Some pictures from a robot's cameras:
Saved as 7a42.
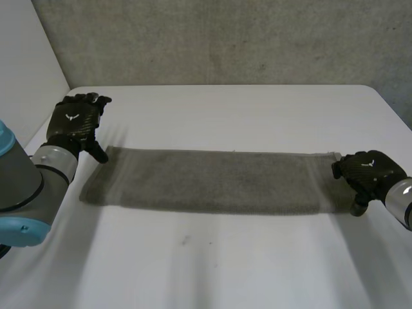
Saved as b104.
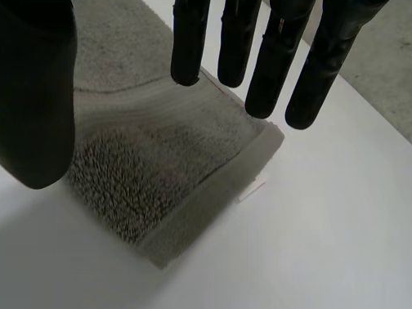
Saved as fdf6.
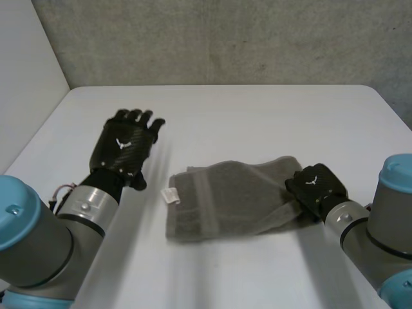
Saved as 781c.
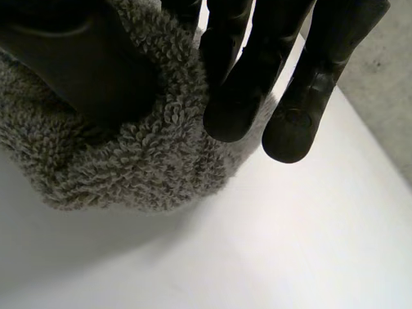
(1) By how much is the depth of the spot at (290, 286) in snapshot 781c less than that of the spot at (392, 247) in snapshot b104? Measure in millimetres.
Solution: 86
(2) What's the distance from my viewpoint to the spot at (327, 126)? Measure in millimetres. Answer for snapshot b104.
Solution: 457
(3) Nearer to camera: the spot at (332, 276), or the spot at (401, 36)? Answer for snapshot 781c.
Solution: spot at (332, 276)
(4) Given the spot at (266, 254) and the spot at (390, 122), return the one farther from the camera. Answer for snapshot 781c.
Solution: spot at (390, 122)
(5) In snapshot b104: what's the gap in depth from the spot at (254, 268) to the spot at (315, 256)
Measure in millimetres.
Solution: 43
